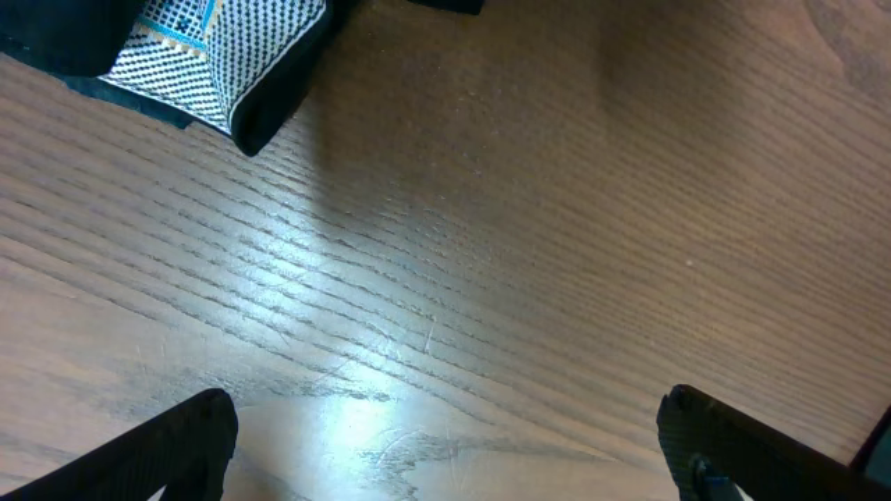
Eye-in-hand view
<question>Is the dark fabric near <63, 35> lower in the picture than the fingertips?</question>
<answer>No.</answer>
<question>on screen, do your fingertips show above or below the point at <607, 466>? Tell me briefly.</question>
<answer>In the shot, the fingertips are above the point at <607, 466>.</answer>
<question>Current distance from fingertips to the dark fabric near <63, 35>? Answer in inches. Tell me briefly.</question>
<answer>Estimated at 4.3 in.</answer>
